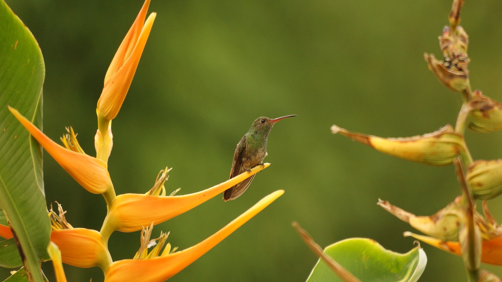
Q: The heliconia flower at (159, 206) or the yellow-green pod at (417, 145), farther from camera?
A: It would be the heliconia flower.
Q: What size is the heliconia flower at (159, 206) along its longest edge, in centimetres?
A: Somewhere around 17.3 cm.
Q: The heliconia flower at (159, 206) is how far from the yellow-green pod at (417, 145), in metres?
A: Just about 0.261 m.
